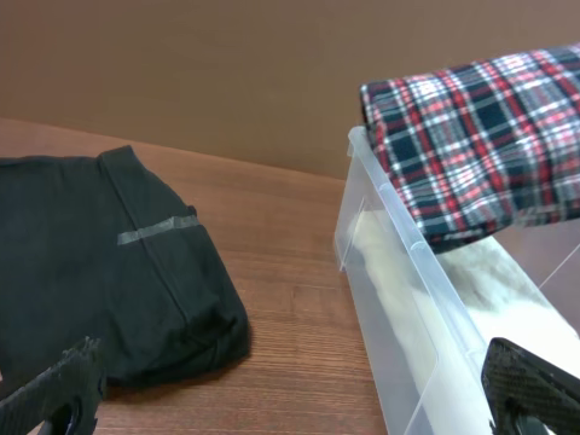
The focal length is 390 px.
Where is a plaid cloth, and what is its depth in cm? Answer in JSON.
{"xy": [515, 138], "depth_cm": 29.7}
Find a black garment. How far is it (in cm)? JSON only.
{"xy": [96, 270], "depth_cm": 28.5}
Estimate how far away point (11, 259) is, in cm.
27.9
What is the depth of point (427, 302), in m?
0.21
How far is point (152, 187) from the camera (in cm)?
36.8
